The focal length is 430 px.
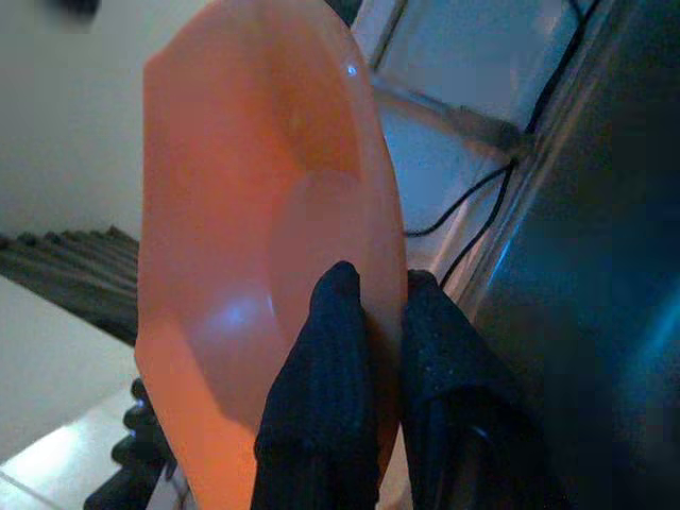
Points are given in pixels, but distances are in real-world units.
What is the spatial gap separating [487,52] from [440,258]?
0.739ft

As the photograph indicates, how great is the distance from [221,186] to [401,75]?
1.058 feet

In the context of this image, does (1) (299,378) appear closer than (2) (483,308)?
Yes

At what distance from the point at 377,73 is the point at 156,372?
1.208 feet

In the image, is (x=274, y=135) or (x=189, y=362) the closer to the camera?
(x=274, y=135)

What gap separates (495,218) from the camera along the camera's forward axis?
0.43 metres

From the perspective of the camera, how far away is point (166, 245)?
0.723ft

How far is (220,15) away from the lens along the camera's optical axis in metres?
0.14

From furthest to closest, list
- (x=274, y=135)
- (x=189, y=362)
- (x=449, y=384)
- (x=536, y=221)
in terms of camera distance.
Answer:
(x=536, y=221) → (x=189, y=362) → (x=274, y=135) → (x=449, y=384)

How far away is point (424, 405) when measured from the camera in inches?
2.41

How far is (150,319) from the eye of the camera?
9.03 inches

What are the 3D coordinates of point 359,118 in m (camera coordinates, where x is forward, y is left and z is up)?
(0.085, -0.003, 0.028)

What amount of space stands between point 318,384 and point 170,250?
7.16 inches

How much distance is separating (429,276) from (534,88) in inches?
17.15

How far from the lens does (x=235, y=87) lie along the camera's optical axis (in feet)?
0.55

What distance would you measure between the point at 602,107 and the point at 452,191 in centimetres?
15.8

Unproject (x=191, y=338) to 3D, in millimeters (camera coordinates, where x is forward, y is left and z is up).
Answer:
(221, 79, -41)

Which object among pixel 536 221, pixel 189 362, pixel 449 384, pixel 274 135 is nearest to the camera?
pixel 449 384

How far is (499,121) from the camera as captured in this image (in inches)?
14.87

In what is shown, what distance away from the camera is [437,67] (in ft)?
1.49

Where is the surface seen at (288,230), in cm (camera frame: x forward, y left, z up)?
(18.8, 2.4, 1.3)

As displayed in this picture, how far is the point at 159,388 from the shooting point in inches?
8.62

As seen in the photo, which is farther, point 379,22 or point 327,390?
point 379,22
